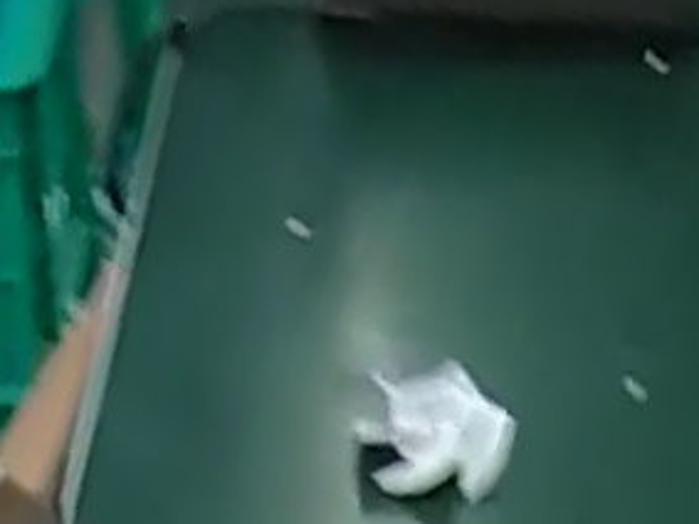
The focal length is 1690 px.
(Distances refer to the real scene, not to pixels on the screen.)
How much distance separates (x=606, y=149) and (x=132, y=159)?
0.22m

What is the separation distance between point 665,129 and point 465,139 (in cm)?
10.0

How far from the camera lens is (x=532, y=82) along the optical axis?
2.504 ft

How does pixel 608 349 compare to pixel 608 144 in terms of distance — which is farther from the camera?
pixel 608 349

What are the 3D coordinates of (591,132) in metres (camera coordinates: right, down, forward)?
(0.112, -0.060, 0.776)

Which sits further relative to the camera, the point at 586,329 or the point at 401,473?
the point at 586,329

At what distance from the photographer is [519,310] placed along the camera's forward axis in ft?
2.88

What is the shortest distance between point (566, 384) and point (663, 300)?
8.1 cm

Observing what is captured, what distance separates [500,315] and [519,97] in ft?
0.49

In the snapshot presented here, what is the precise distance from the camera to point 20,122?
644 mm

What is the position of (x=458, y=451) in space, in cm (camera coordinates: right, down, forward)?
(3.4, 5.9, 52.2)

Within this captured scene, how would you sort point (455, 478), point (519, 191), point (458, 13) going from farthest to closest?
point (519, 191) → point (458, 13) → point (455, 478)

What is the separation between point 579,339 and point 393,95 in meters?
0.17

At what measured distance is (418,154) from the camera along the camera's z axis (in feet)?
2.72

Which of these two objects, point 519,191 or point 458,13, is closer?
point 458,13

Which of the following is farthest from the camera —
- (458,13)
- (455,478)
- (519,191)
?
(519,191)

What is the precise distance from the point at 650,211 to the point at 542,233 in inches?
2.68

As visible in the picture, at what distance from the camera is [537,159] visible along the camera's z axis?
80.6cm

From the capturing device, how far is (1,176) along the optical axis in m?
0.64

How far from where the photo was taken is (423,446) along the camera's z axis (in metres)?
0.52

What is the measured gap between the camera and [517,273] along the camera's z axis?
86.5cm

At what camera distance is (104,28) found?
0.84 metres

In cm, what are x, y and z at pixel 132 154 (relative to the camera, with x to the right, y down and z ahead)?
(-9.3, -4.6, 73.4)
